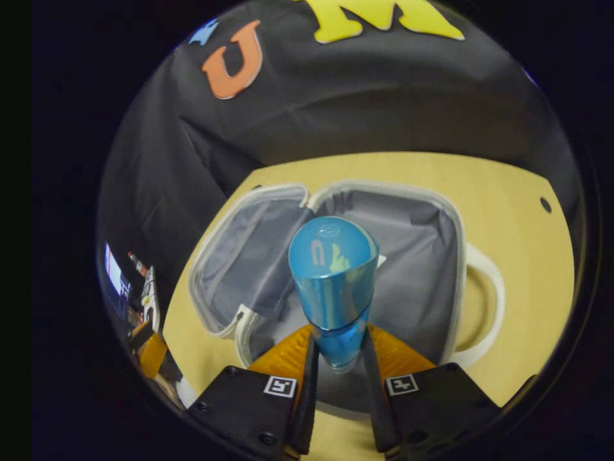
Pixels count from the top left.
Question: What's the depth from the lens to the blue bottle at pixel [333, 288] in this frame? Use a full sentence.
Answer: Measured from the camera, the blue bottle at pixel [333, 288] is 6.8 cm away.

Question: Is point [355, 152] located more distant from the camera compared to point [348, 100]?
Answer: Yes.

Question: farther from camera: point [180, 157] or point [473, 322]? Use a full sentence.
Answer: Of point [180, 157] and point [473, 322], the more distant from the viewpoint is point [180, 157].

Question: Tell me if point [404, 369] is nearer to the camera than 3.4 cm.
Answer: No.

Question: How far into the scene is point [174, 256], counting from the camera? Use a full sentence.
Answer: The camera sees point [174, 256] at a depth of 68.8 cm.

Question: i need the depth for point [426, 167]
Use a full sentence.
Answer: The image puts point [426, 167] at a depth of 40.6 cm.

